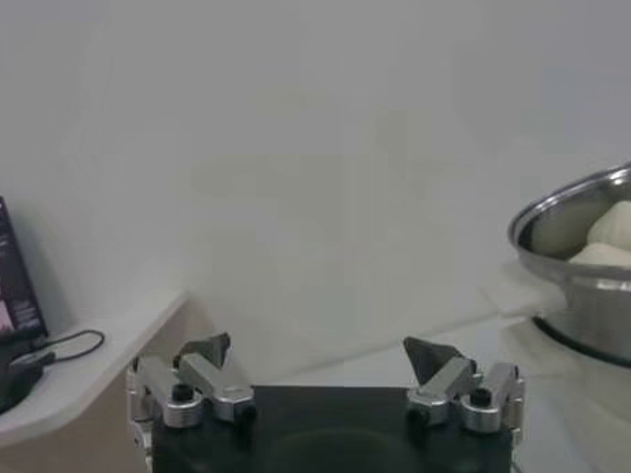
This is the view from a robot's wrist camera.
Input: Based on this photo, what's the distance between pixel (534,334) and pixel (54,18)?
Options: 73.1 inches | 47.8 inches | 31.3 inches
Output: 31.3 inches
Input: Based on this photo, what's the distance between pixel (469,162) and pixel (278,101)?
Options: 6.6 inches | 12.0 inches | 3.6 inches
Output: 12.0 inches
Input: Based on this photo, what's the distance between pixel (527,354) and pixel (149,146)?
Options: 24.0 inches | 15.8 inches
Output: 24.0 inches
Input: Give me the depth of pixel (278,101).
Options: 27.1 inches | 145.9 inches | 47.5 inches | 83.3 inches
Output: 27.1 inches
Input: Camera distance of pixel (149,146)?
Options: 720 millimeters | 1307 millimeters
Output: 720 millimeters
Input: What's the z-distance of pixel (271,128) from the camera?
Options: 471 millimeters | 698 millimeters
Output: 698 millimeters
